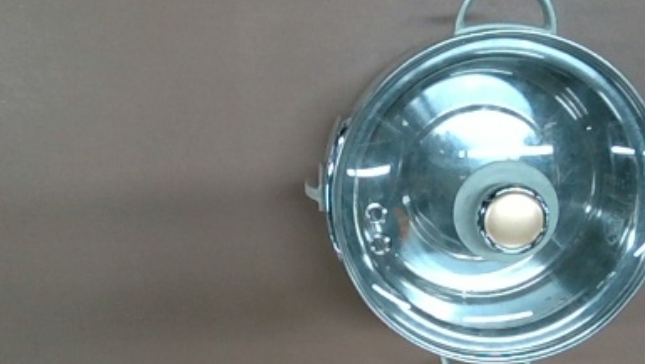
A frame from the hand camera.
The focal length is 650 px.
<question>Grasp planning: width of the pot? Use cm.</question>
<answer>24.3</answer>
